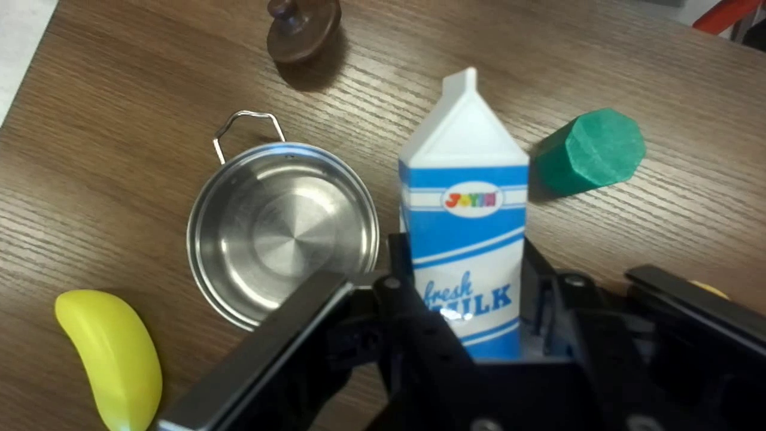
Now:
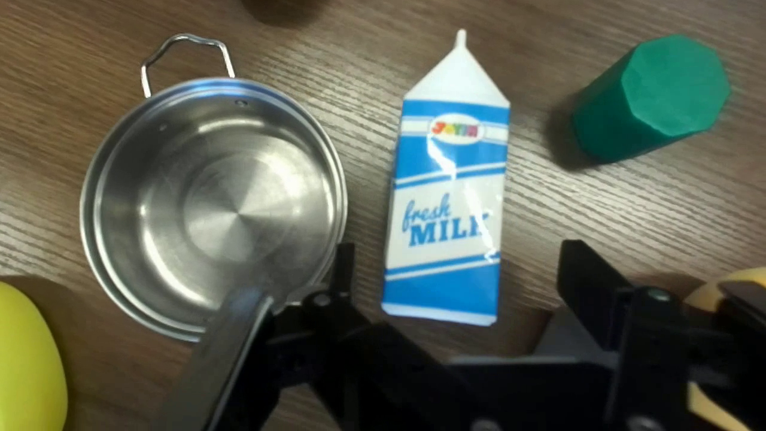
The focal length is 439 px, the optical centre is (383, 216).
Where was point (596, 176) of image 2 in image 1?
[555, 206]
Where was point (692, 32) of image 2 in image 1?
[632, 90]
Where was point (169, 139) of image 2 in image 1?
[237, 187]
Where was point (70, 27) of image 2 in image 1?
[148, 95]
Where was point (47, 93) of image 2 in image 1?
[133, 148]
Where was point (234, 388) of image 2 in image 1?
on the gripper
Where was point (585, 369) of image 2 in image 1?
on the gripper
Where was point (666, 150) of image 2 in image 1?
[606, 188]
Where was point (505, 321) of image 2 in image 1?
hidden
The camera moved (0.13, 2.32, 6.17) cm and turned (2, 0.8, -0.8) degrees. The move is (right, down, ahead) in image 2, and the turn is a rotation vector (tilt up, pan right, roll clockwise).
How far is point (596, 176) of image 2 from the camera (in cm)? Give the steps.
In image 1: (555, 206)
Lens distortion: small
Corrected for the turn = (555, 206) rotated by (-2, -0.8, 0.8) degrees = (548, 224)
Parallax in x = 548 - 596 = -48 px
Pixels from centre = 548 - 383 = 165 px
Depth = (focal length · move right - pixels from centre · move ahead) / parallax = (439 · 0.13 - 165 · 6.17) / (-48) = (57.07 - 1018.05) / (-48) = -960.98 / (-48) = 20.0 cm
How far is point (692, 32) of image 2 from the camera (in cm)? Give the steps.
In image 1: (632, 90)
Lens distortion: small
Corrected for the turn = (632, 90) rotated by (-2, -0.8, 0.8) degrees = (623, 111)
Parallax in y = 111 - 32 = 79 px
Pixels from centre = 111 - 216 = -105 px
Depth = (focal length · move down - pixels from centre · move ahead) / parallax = (439 · 2.32 - (-105) · 6.17) / 79 = (1018.48 - (-647.85)) / 79 = 1666.33 / 79 = 21.1 cm
